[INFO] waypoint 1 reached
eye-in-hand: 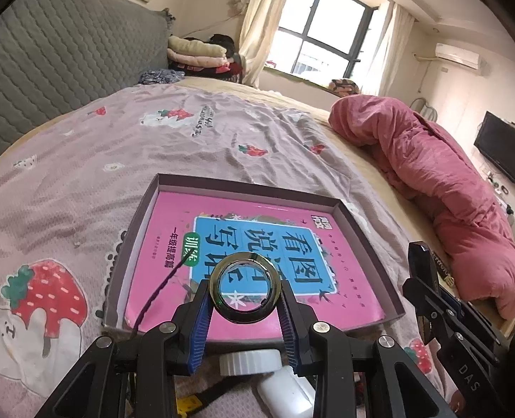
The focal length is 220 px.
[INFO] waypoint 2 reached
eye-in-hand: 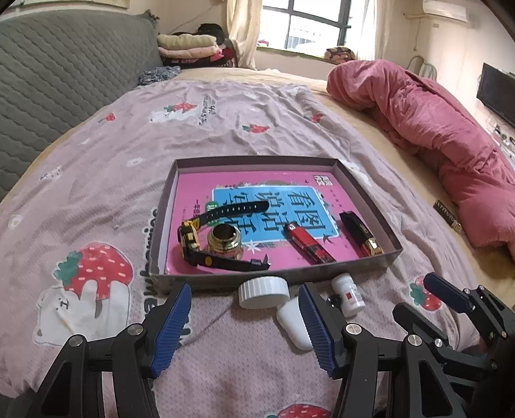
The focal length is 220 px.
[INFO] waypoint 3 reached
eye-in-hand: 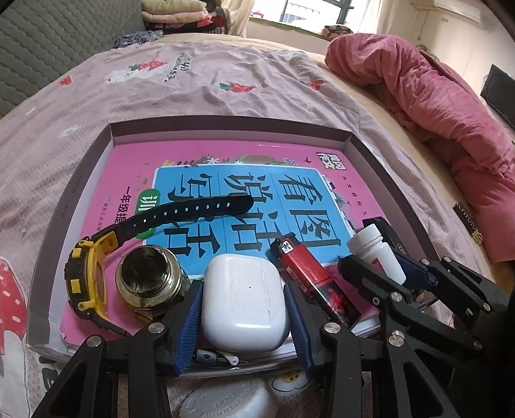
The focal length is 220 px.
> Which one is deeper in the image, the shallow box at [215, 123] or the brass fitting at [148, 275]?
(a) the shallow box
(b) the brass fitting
a
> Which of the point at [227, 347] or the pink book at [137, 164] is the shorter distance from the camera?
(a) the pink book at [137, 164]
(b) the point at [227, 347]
b
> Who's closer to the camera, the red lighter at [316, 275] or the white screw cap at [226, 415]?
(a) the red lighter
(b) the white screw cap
b
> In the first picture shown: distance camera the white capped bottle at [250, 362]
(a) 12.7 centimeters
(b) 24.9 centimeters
a
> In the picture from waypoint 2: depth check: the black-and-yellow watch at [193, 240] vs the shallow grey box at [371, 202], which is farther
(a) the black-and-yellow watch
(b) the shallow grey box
b
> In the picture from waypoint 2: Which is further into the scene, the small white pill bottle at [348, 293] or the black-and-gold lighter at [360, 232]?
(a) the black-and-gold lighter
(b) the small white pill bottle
a
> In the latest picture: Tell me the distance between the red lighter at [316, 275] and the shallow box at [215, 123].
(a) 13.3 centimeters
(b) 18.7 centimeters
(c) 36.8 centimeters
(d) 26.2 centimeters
b
